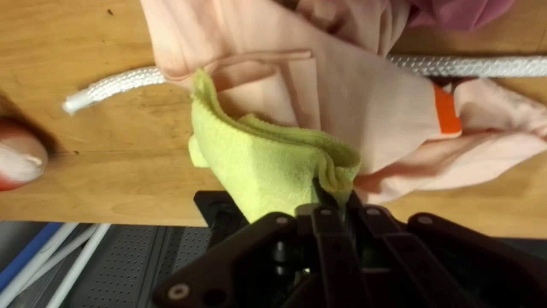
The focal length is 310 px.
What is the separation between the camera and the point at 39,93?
0.305 meters

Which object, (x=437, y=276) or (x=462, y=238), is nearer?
(x=437, y=276)

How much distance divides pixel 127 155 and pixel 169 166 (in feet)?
0.157

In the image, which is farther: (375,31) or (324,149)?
(375,31)

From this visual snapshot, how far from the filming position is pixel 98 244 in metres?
1.153

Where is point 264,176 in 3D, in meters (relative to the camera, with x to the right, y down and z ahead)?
(-0.006, 0.011, 0.172)

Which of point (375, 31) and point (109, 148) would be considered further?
point (109, 148)

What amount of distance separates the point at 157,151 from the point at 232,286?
277 mm

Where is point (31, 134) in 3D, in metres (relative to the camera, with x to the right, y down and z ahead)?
(-0.262, -0.023, 0.337)

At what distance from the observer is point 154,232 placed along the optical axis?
1025 mm

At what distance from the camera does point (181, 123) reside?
306 millimetres

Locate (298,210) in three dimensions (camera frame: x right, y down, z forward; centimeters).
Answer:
(1.0, 2.3, 13.3)

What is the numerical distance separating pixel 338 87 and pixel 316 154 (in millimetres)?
58

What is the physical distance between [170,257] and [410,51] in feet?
3.349

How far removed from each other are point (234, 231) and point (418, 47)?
0.273 meters

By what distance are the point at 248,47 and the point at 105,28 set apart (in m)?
0.124

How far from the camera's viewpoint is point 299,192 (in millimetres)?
171

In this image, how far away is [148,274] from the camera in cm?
94.1

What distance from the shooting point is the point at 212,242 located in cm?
36.1

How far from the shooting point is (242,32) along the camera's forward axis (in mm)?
201

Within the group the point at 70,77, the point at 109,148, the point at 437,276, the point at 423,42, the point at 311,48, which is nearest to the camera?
the point at 437,276

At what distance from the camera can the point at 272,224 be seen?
117 mm

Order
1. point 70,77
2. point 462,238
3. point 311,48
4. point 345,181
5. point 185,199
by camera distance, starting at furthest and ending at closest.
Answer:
point 185,199 > point 70,77 > point 311,48 > point 345,181 > point 462,238
